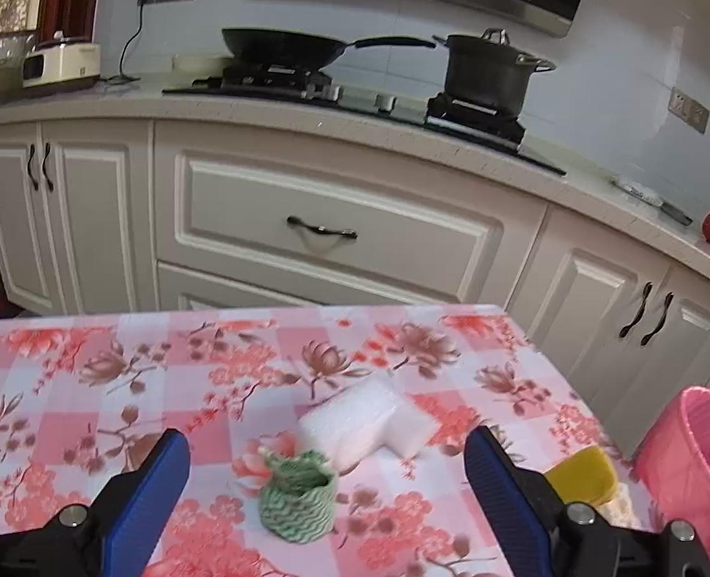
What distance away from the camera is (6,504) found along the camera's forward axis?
0.566 feet

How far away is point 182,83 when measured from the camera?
880 mm

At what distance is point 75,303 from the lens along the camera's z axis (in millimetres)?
953

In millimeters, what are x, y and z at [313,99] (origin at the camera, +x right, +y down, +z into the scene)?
(-72, -362, 697)

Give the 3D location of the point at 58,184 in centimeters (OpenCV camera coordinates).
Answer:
(-72.4, -28.3, 76.6)

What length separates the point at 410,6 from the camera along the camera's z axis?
94.0 cm

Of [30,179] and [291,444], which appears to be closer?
[291,444]

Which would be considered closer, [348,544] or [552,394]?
[348,544]

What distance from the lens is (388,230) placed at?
0.690 metres

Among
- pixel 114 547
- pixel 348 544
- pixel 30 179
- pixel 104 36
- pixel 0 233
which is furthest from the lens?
pixel 104 36

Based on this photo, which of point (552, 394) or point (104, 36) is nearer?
point (552, 394)

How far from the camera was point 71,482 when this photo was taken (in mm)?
211

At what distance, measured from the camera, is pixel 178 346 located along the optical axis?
1.200 feet

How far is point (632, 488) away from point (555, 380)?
17.1 centimetres

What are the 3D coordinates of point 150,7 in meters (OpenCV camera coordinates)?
(-0.689, -1.029, 1.016)

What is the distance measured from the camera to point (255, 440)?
0.961 ft

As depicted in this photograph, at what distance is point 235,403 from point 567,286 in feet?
2.015

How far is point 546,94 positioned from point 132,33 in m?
1.393

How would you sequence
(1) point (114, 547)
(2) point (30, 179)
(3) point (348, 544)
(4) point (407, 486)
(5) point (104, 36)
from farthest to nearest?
(5) point (104, 36), (2) point (30, 179), (4) point (407, 486), (3) point (348, 544), (1) point (114, 547)

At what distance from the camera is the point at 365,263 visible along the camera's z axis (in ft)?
2.401

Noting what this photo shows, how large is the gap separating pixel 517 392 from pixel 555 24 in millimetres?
1018

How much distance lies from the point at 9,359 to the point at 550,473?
0.526m

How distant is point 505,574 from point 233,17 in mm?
1437
